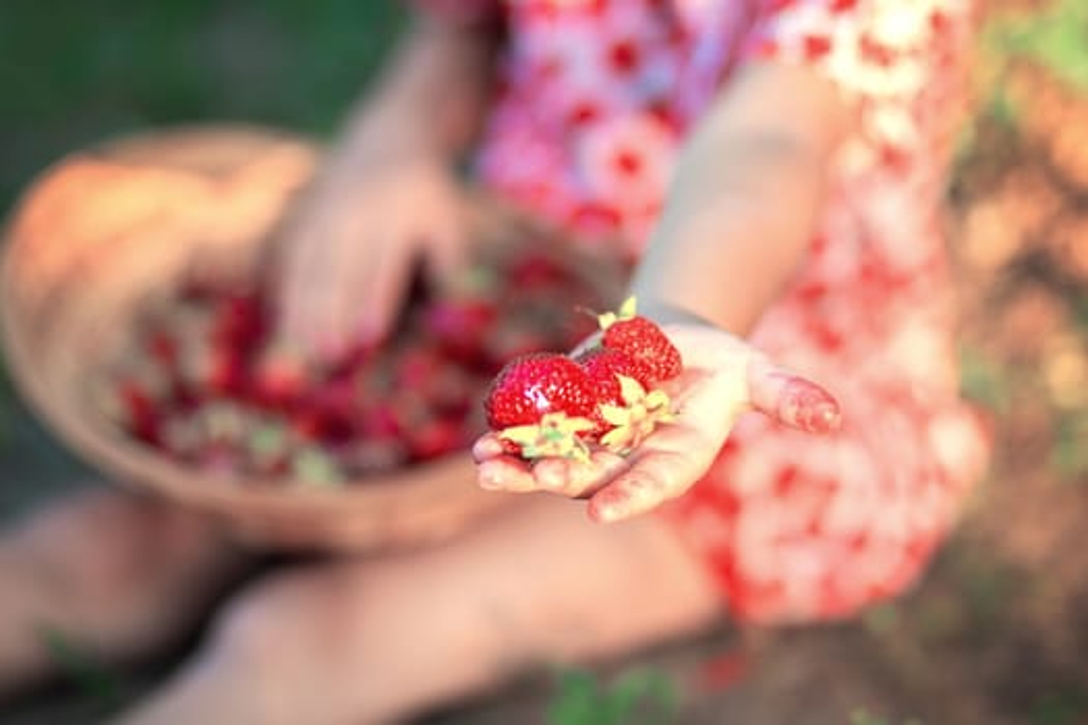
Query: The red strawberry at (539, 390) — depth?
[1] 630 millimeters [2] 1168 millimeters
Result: 1
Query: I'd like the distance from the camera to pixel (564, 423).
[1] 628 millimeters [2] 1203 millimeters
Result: 1
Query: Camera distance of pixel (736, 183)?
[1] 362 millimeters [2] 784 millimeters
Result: 2
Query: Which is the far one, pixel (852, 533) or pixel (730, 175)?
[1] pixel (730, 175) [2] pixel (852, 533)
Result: 2
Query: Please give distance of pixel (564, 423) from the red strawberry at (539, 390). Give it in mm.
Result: 12 millimeters
